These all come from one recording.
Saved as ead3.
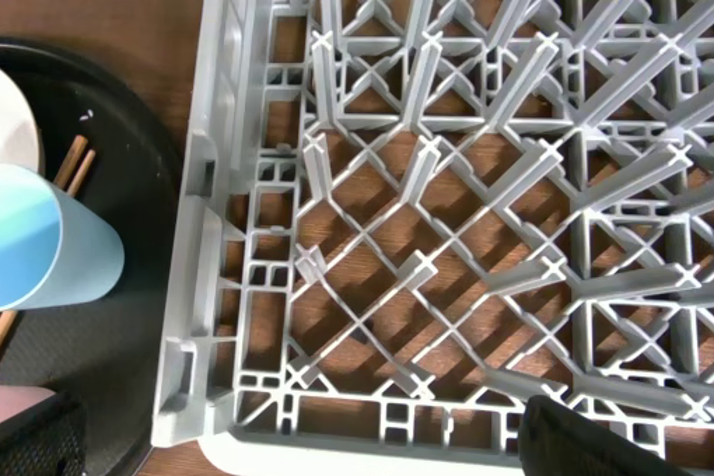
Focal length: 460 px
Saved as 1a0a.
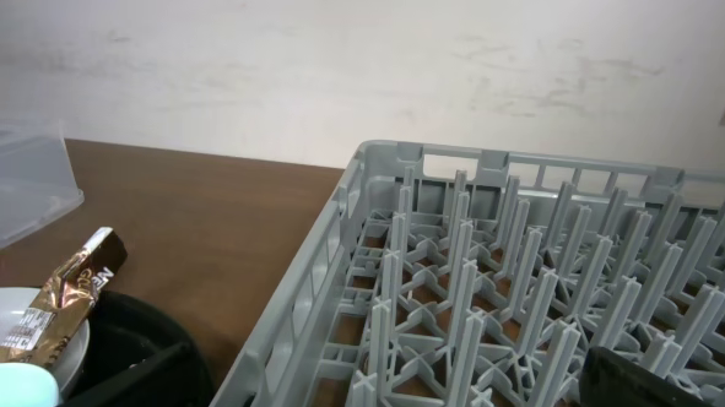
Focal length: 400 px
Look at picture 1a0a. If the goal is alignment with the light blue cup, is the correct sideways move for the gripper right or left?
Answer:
left
